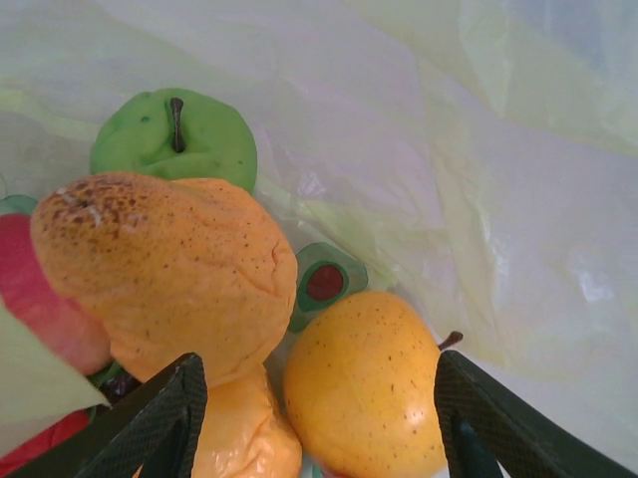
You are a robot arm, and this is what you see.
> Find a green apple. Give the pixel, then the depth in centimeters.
(174, 139), 15.9 centimetres
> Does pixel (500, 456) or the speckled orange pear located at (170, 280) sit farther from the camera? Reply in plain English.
The speckled orange pear located at (170, 280) is deeper.
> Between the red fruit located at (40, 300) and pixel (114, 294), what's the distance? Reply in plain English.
Somewhere around 4.6 centimetres.
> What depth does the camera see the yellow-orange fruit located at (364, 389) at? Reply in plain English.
The depth is 14.0 centimetres.
